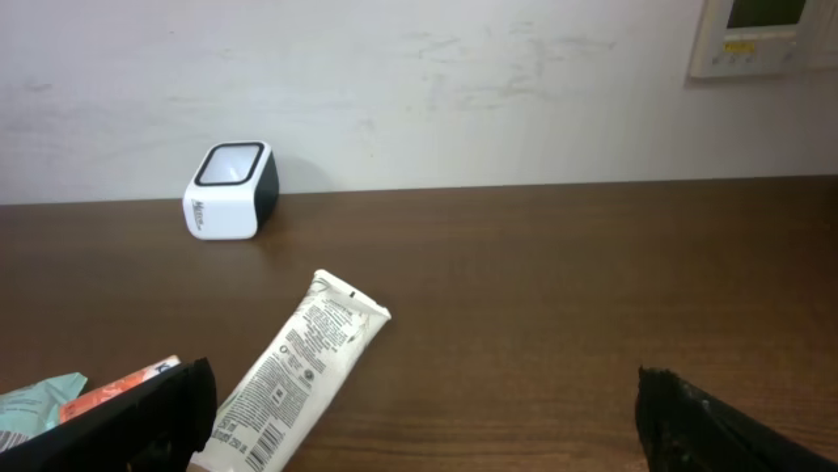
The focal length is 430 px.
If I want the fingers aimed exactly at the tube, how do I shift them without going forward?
left: 0.084 meters and down: 0.129 meters
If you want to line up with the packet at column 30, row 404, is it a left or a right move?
left
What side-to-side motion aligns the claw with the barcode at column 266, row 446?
left: 0.085 meters
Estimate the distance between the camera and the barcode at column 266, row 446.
0.239 meters
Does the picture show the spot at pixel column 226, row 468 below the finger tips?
yes
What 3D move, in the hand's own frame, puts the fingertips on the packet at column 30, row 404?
left: 0.248 meters, down: 0.141 meters and forward: 0.128 meters
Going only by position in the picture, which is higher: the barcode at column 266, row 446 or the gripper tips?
the gripper tips
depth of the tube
0.259 meters
